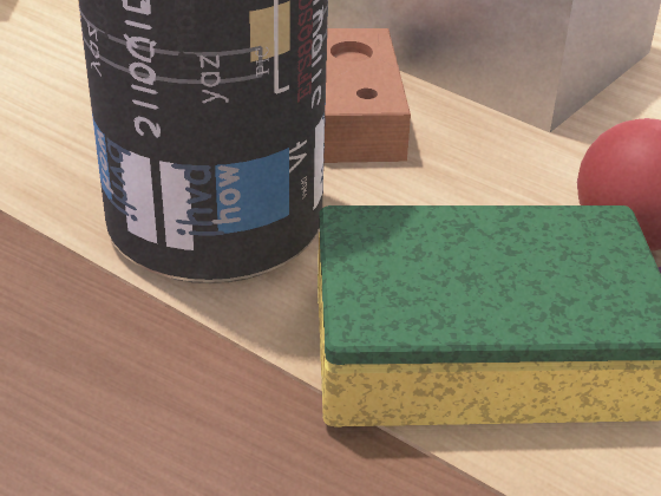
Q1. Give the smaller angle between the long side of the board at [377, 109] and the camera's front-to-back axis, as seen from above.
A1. 6°.

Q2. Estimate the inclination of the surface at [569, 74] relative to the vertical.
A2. 0°.

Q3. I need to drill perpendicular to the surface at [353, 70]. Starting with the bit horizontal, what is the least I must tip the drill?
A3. 90°.

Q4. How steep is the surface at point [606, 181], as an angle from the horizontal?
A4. 66°.

